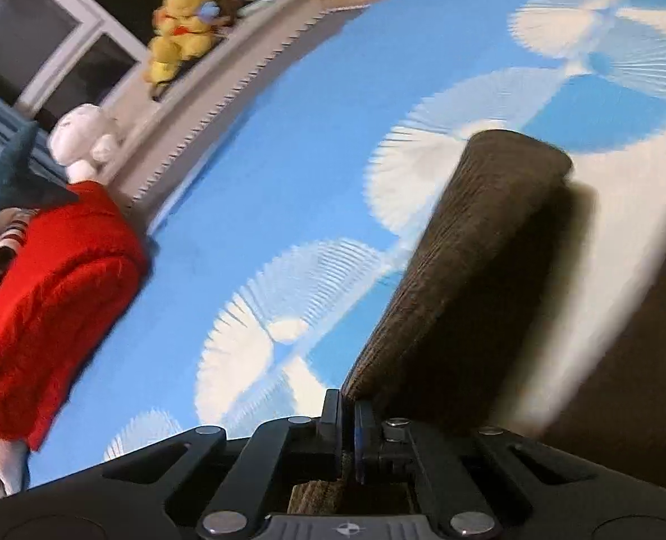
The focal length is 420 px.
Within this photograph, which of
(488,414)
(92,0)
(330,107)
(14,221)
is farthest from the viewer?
(92,0)

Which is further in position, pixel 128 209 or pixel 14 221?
pixel 128 209

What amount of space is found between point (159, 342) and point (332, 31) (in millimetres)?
827

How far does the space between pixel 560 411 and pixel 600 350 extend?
48mm

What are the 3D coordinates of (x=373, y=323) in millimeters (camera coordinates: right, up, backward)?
(35, -47, -363)

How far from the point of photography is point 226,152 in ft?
2.796

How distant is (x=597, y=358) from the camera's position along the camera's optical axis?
22.6 cm

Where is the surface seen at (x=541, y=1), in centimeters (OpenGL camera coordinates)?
(29.9, 40.6, -47.2)

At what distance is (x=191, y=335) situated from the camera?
548 mm

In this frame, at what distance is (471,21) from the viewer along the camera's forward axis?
1.816 ft

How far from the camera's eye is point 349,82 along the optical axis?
2.224ft

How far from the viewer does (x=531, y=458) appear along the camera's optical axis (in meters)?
0.074

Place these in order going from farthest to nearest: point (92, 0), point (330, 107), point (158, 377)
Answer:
point (92, 0) → point (330, 107) → point (158, 377)

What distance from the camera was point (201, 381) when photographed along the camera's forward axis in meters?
0.478

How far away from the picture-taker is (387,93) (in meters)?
0.577

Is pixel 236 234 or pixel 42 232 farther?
pixel 42 232

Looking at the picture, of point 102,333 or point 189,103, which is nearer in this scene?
point 102,333

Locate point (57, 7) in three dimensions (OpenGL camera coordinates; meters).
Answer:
(-1.272, 1.238, -1.335)

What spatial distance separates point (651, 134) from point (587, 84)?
0.107 metres

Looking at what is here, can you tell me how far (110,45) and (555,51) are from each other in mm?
1919

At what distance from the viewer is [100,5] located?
143.9cm

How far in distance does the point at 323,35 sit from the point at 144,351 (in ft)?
2.782

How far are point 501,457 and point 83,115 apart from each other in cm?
136.9
